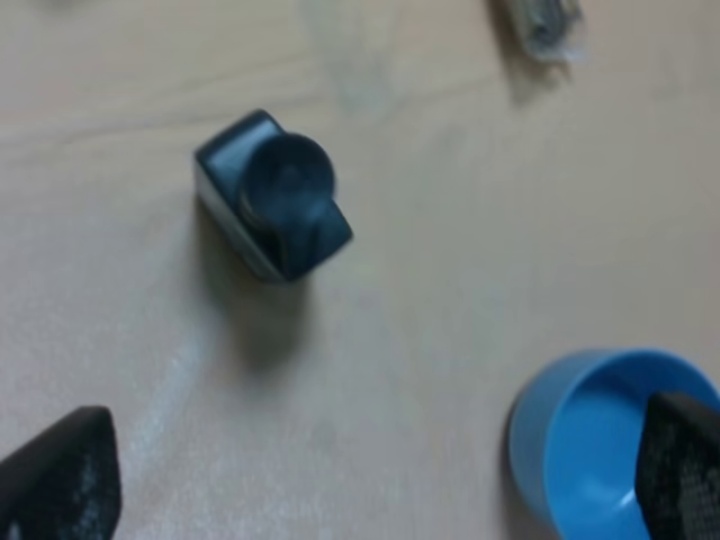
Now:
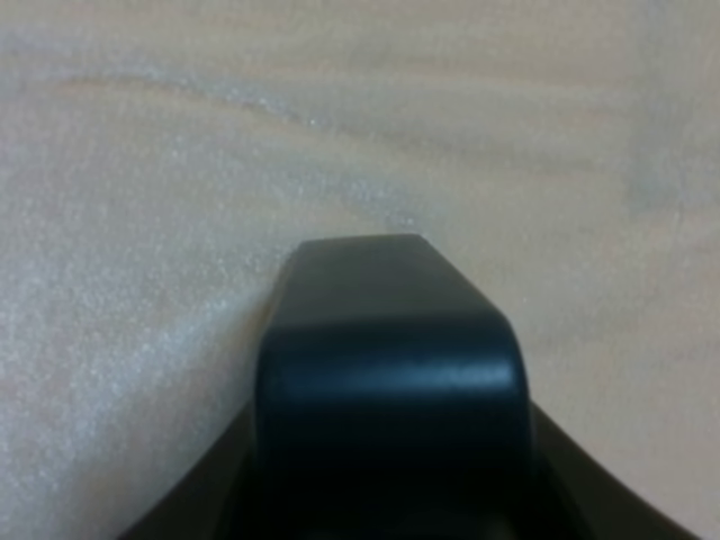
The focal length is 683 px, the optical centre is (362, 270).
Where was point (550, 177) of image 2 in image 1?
[305, 115]
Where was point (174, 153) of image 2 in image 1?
[120, 164]
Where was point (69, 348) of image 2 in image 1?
[103, 277]
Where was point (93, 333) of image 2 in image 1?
[112, 266]
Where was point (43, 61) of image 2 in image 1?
[44, 143]
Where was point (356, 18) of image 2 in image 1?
[182, 74]
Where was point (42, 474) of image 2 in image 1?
[111, 348]
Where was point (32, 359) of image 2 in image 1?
[86, 289]
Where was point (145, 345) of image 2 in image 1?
[140, 264]
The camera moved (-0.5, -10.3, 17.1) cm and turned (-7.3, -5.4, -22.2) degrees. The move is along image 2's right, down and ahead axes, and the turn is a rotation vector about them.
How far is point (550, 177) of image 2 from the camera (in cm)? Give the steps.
In image 1: (305, 115)
Lens distortion: small
Corrected for the turn = (305, 115) rotated by (7.3, 5.4, 22.2) degrees = (449, 24)
Disparity in y = 24 - 177 = -153 px
Pixels from centre = 24 - 270 = -246 px
Depth = (focal length × move down - pixels from centre × move ahead) / disparity = (683 × (-10.3) - (-246) × 17.1) / (-153) = (-7034.9 - (-4206.6)) / (-153) = -2828.3 / (-153) = 18.5 cm
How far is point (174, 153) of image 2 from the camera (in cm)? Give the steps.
In image 1: (120, 164)
Lens distortion: small
Corrected for the turn = (120, 164) rotated by (7.3, 5.4, 22.2) degrees = (256, 5)
Disparity in y = 5 - 153 = -148 px
Pixels from centre = 5 - 270 = -265 px
Depth = (focal length × move down - pixels from centre × move ahead) / disparity = (683 × (-10.3) - (-265) × 17.1) / (-148) = (-7034.9 - (-4531.5)) / (-148) = -2503.4 / (-148) = 16.9 cm
